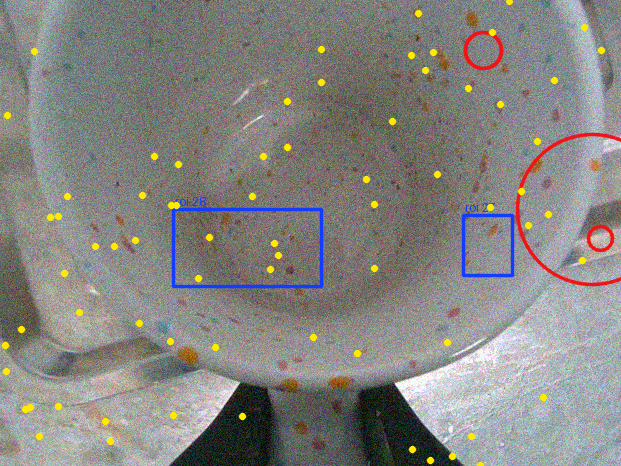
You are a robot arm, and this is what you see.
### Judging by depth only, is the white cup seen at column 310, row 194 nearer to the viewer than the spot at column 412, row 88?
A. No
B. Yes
A

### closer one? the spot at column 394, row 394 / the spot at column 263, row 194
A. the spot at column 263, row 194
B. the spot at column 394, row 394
B

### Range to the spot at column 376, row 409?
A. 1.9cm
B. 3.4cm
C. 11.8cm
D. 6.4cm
D

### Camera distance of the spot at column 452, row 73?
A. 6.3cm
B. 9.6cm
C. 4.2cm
B

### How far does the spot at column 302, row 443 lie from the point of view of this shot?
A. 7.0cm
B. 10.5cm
A

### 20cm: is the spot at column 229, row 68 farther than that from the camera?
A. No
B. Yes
A

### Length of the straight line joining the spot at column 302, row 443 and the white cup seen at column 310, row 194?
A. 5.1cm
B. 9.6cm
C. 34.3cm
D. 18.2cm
B

